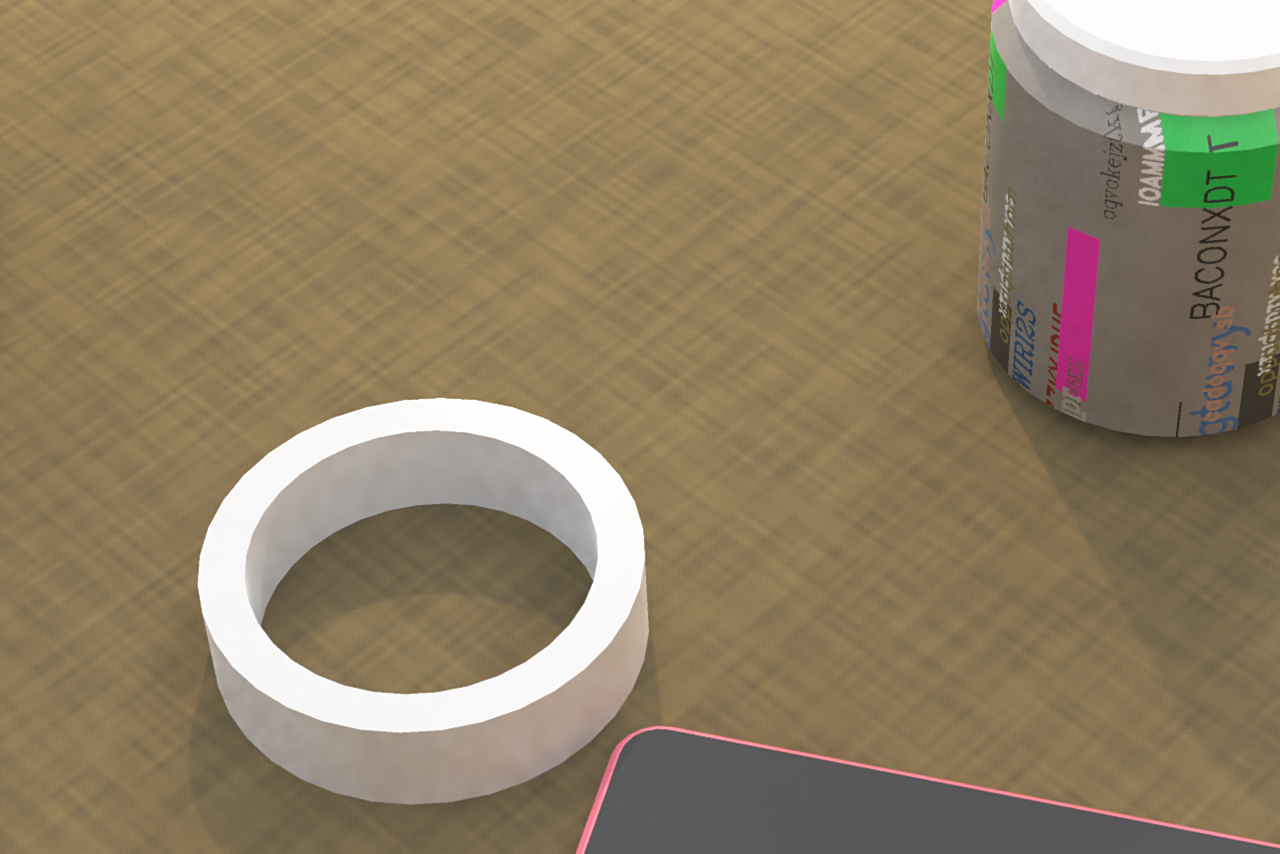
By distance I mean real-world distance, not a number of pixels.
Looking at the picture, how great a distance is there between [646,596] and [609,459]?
0.181 ft

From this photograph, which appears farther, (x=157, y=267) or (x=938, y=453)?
(x=157, y=267)

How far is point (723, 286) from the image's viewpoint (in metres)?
0.762

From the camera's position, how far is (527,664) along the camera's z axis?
2.130 feet

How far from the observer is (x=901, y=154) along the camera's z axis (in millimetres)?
793

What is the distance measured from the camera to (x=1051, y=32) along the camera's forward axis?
65.6 cm

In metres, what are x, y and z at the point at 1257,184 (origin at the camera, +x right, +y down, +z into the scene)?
(0.130, -0.051, 0.659)

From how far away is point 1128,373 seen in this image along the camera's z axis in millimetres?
701

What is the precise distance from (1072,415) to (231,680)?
0.663 feet

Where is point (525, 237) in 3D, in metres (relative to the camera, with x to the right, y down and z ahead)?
(-0.028, -0.047, 0.777)

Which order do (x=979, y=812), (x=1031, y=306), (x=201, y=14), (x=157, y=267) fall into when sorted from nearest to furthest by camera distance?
(x=979, y=812)
(x=1031, y=306)
(x=157, y=267)
(x=201, y=14)

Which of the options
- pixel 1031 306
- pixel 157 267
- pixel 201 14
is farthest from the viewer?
pixel 201 14

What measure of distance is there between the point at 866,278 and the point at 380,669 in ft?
0.537

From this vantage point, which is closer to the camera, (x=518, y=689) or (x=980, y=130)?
(x=518, y=689)

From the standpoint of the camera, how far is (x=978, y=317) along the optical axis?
742 mm

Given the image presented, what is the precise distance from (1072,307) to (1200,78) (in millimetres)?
72

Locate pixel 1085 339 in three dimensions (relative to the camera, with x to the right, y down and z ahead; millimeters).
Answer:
(99, -20, 699)

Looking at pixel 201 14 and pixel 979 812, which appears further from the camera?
pixel 201 14

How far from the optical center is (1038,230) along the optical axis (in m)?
0.689

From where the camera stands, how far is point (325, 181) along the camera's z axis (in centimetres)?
79.5

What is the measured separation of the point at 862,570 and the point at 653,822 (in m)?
0.088

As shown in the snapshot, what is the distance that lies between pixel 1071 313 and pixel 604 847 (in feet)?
0.535

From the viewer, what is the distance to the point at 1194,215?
0.664 meters
